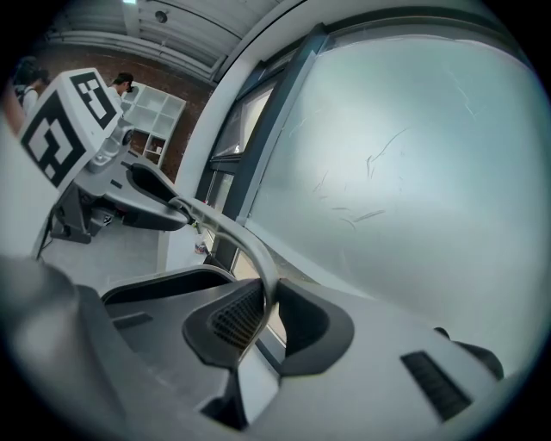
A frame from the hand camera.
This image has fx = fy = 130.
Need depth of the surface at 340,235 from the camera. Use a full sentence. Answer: The surface at 340,235 appears at a camera distance of 13.5in.
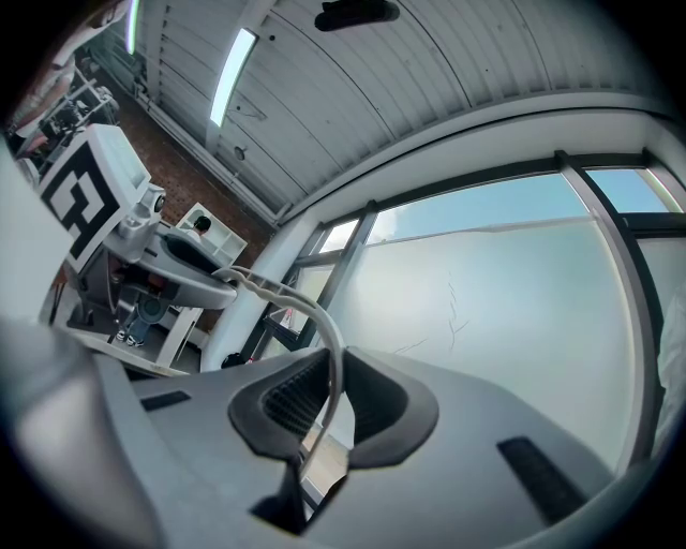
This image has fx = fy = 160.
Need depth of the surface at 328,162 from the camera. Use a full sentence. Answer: The surface at 328,162 appears at a camera distance of 67.1in.
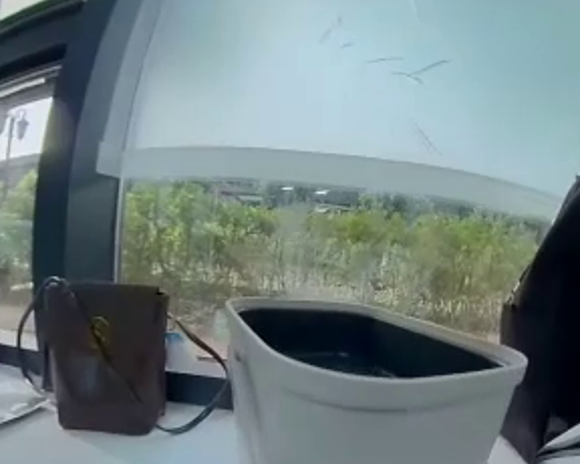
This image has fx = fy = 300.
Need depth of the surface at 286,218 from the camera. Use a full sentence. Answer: The surface at 286,218 appears at a camera distance of 20.2in.
